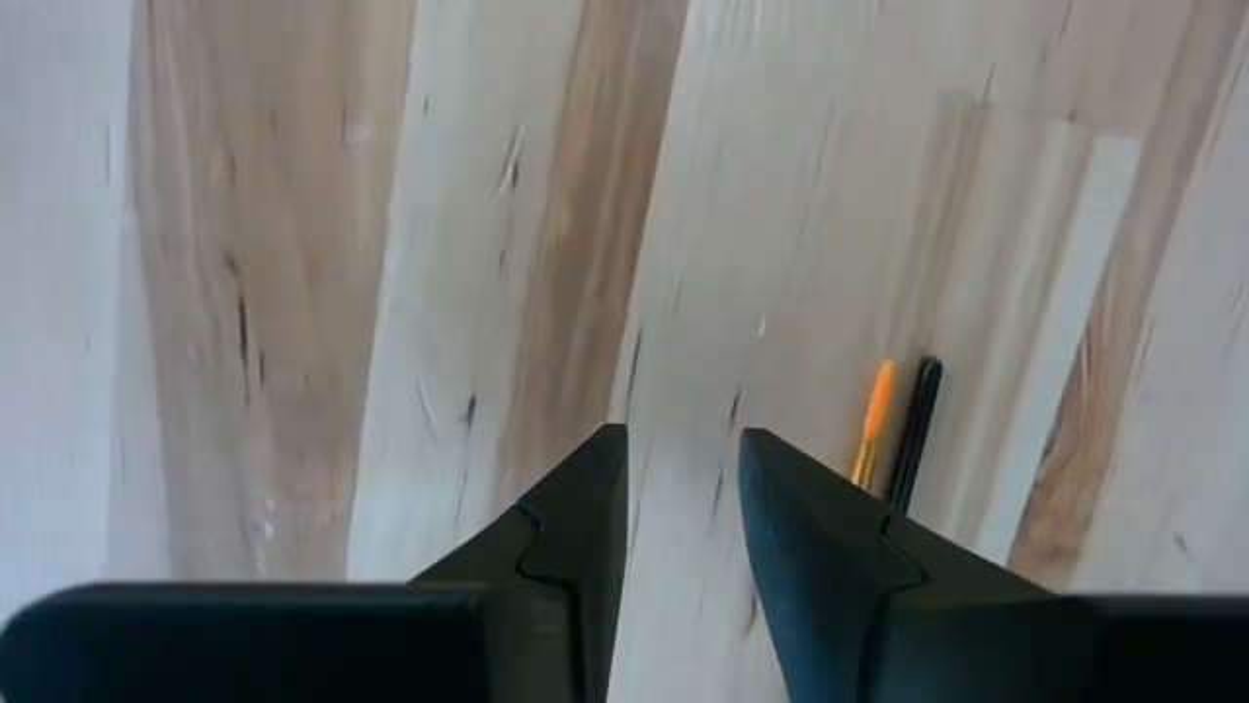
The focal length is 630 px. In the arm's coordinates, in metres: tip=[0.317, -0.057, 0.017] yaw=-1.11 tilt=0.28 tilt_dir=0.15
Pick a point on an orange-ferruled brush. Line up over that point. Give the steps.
Orange-ferruled brush: at (883, 391)
Where the gripper would land: (677, 452)
Error right in the image ≈ 0.039 m
Error up in the image ≈ 0.012 m
Image right, in the arm's axes = (cos(yaw), sin(yaw)) = (cos(-1.11), sin(-1.11)) = (0.445, -0.896)
Image up, in the arm's axes = (-sin(yaw), cos(yaw)) = (0.896, 0.445)
Move = error right × image right + error up × image up = 0.039 × (0.445, -0.896) + 0.012 × (0.896, 0.445) = (0.028, -0.030) m
Goal = tip + move = (0.317, -0.057) + (0.028, -0.030) = (0.345, -0.087) m
Distance to move = √(0.028² + (-0.030)²) = 0.041 m
Lined up already (within 0.02 m)? 0.041 ≥ 0.02, so no
